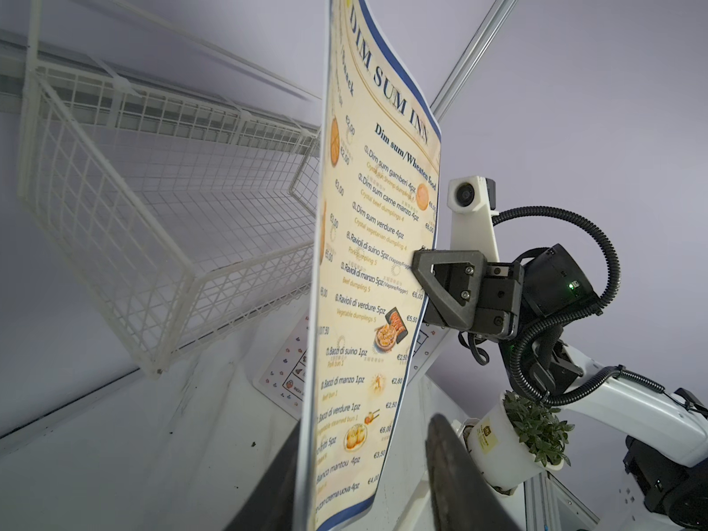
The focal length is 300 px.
**How should I move — left/right, up/down — so the gripper aims at the curled menu?**
left 0.1 cm, up 2.5 cm

**From the fingertips, how far forward (along the gripper axis) is the curled menu?**
12.3 cm

